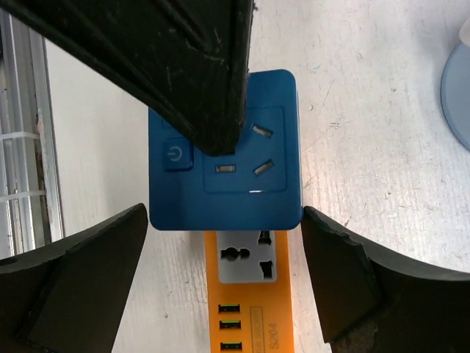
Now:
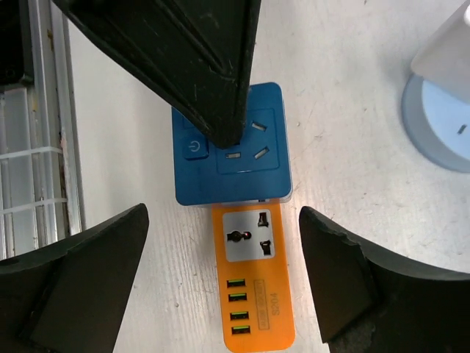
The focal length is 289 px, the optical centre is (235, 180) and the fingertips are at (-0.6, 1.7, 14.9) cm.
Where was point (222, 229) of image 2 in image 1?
[216, 243]
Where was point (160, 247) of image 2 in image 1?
[147, 250]
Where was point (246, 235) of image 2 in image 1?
[243, 253]
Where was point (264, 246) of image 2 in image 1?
[265, 268]
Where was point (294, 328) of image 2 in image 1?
out of view
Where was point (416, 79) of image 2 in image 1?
[462, 52]
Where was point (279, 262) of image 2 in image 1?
[281, 288]
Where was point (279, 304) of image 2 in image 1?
[278, 336]
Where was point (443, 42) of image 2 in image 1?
out of view
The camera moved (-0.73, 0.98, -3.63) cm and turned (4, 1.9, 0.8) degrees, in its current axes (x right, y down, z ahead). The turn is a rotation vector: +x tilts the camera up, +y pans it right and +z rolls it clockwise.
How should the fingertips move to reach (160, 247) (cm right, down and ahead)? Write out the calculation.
Same point in image 1: (147, 250)
Lens distortion: small
With the camera's turn undone = (147, 250) rotated by (-4, -1.9, -0.8) degrees = (136, 274)
Shift in y = 274 − 247 = 27 px
Pixels from centre = 274 − 180 = 94 px
Depth = (focal length × move down − pixels from centre × move ahead) ÷ shift = (289 × 0.98 − 94 × (-3.63)) ÷ 27 = (283.22 − (-341.22)) ÷ 27 = 624.44 ÷ 27 = 23.1 cm
Right of the camera = (x − centre x) × depth ÷ focal length = (160 − 235) × 23.1 ÷ 289 = -6.0 cm
Down from the camera = (y − centre y) × depth ÷ focal length = (247 − 180) × 23.1 ÷ 289 = 5.4 cm
From the fingertips = (right, down, depth) − fingertips = (-6.0, 5.4, 23.1) − (-0.6, 1.7, 14.9) = (-5.4, 3.7, 8.2) cm
Would the fingertips close on that exact spot? no
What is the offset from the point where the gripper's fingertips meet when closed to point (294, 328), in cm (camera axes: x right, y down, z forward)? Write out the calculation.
Same point in image 1: out of view, so can't triangulate
Estimated depth ≈ 19.2 cm
Right of the camera = (x − centre x) × depth ÷ focal length = (294 − 235) × 19.2 ÷ 289 = 3.9 cm
Down from the camera = (y − centre y) × depth ÷ focal length = (328 − 180) × 19.2 ÷ 289 = 9.8 cm
From the fingertips = (right, down, depth) − fingertips = (3.9, 9.8, 19.2) − (-0.6, 1.7, 14.9) = (4.5, 8.1, 4.3) cm
Would the fingertips close on that exact spot? no
